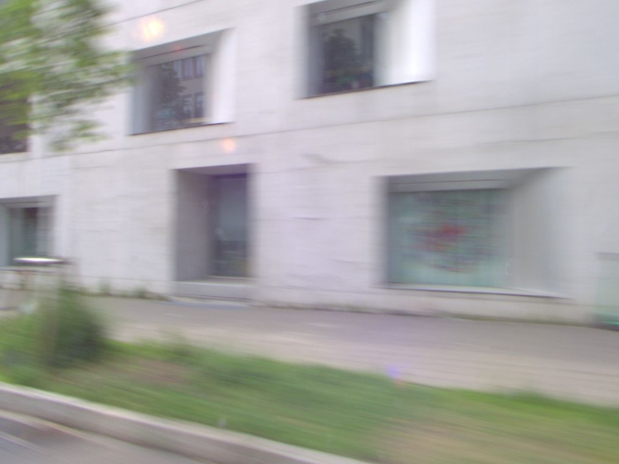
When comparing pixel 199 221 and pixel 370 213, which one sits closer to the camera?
pixel 370 213

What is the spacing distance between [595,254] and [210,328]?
643cm

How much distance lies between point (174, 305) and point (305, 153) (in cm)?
441

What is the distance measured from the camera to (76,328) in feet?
21.5

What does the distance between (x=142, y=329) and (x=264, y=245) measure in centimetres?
362

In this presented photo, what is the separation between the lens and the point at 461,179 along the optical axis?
10.2 metres

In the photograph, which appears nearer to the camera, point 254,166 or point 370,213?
point 370,213

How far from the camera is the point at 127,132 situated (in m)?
14.2

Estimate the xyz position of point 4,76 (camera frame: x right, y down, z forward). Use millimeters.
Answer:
(-3488, -1706, 6193)

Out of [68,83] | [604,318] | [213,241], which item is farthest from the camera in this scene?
[213,241]

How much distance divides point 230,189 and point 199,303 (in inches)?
130

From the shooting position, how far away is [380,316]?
1044 centimetres

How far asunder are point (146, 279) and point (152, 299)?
65 cm

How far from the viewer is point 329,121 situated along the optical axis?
1127 cm

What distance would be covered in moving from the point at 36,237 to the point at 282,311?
976cm

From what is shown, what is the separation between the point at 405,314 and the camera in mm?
10413

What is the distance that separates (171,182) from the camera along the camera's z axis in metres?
13.4

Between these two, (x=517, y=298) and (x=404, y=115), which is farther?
(x=404, y=115)

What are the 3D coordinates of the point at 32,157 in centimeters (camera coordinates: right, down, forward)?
(-825, -212, 1614)

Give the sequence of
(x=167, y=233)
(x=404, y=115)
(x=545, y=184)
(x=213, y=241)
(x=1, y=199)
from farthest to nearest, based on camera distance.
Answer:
(x=1, y=199)
(x=213, y=241)
(x=167, y=233)
(x=404, y=115)
(x=545, y=184)

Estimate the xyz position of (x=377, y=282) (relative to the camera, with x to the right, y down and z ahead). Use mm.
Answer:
(1327, 952, 10727)

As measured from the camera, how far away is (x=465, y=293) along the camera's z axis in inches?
389

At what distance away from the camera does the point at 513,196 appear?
389 inches
